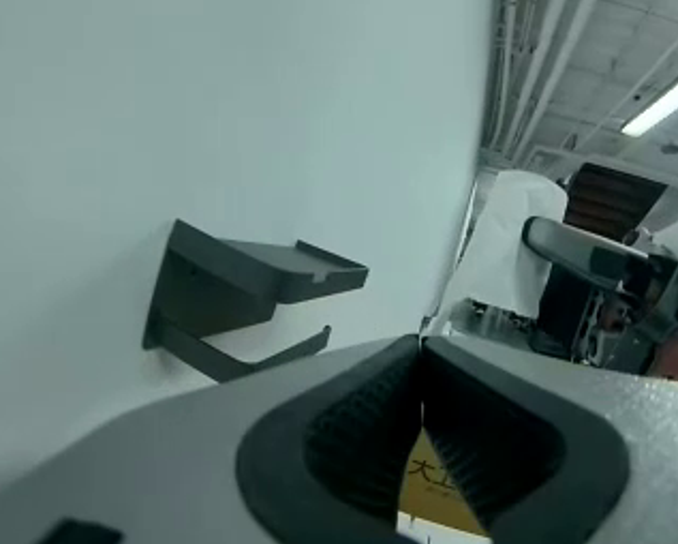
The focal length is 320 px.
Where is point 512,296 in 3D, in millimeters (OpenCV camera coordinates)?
(124, 23, 217)

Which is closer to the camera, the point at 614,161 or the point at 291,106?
the point at 291,106

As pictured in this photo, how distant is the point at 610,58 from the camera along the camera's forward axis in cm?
145.4

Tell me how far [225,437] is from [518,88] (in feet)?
9.176

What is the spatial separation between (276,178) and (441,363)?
0.251m

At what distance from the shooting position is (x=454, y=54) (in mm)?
773

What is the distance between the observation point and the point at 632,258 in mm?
175

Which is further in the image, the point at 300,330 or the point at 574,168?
the point at 574,168

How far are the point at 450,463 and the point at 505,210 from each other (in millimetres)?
184

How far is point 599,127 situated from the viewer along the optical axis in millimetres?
2234

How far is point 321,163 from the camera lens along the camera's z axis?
36.1 centimetres

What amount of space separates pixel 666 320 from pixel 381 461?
227 mm

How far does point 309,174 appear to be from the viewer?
34.6 centimetres

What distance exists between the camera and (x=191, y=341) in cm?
22.7

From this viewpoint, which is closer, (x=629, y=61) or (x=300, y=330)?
(x=300, y=330)

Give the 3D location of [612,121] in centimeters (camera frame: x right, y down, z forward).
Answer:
(251.7, -128.5, 207.0)

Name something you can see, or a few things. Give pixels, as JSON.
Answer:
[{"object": "holder", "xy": [251, 303]}]

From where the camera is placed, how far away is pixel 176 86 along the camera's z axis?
0.561 ft
